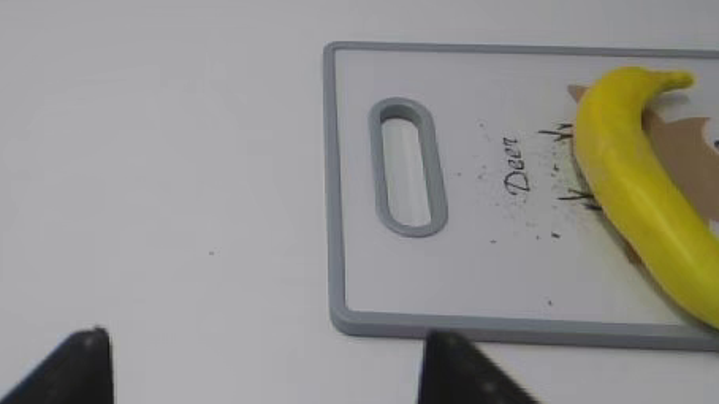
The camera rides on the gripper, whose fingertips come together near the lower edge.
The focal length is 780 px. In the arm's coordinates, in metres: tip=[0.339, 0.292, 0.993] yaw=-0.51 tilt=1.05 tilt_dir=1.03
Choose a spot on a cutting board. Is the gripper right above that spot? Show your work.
Cutting board: pixel (466, 228)
Going straight down, the gripper lands: below the image
Gap right in the image ≈ 0.129 m
Gap up in the image ≈ 0.207 m
Image right, in the arm's axes = (cos(yaw), sin(yaw)) = (cos(-0.51), sin(-0.51)) = (0.873, -0.488)
Image up, in the arm's axes = (-sin(yaw), cos(yaw)) = (0.488, 0.873)
Move = gap right × image right + gap up × image up = 0.129 × (0.873, -0.488) + 0.207 × (0.488, 0.873) = (0.214, 0.118) m
Target = tip + move = (0.339, 0.292) + (0.214, 0.118) = (0.553, 0.410) m
Length of the move = √(0.214² + 0.118²) = 0.244 m
Lined up (within 0.02 m)? 0.244 ≥ 0.02, so no
